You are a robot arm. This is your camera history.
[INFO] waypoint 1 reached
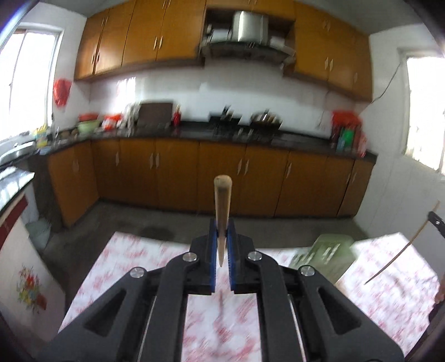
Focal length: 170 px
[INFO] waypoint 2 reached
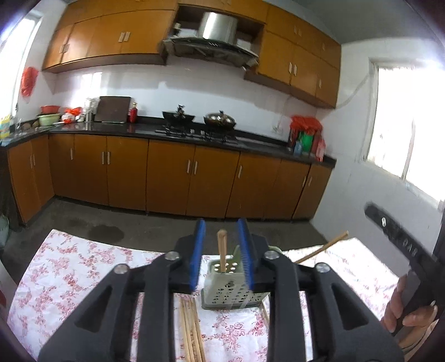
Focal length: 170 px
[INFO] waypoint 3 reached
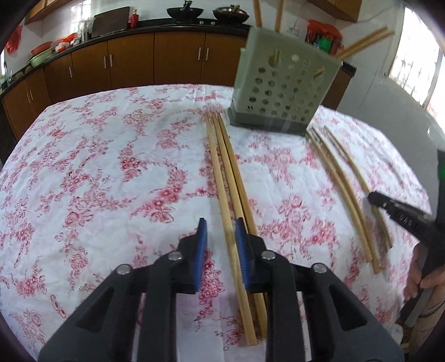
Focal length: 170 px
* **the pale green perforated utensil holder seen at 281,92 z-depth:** 0.19 m
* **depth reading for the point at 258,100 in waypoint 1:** 1.72 m
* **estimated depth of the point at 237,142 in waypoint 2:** 1.54 m
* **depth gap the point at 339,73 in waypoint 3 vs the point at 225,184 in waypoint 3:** 1.01 m
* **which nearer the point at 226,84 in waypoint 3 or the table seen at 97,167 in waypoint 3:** The table seen at 97,167 in waypoint 3
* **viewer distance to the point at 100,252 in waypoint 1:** 1.00 m
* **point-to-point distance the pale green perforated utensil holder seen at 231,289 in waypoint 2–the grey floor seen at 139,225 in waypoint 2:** 1.33 m
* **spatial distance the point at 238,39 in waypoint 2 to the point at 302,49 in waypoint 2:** 0.74 m
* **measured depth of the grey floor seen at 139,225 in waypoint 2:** 1.34 m
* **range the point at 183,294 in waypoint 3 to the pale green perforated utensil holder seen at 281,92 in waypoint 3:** 0.24 m
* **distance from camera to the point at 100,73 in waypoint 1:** 1.28 m
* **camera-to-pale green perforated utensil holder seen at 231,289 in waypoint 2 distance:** 0.25 m
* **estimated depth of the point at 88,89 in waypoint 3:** 0.97 m
